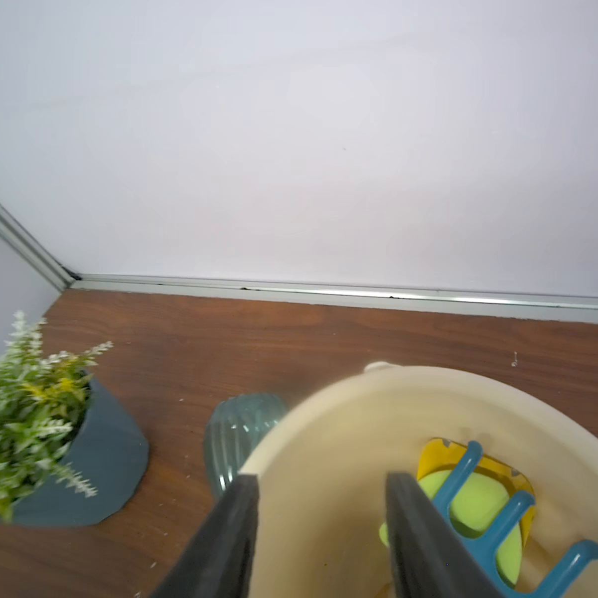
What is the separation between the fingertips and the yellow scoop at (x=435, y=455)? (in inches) I estimate 5.2 in.
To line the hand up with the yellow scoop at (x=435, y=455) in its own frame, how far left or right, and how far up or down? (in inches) It's 2.9 in right and 3.0 in down.
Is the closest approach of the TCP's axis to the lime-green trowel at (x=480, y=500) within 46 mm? No
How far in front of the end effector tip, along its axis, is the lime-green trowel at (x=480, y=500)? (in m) About 0.049 m along the axis.
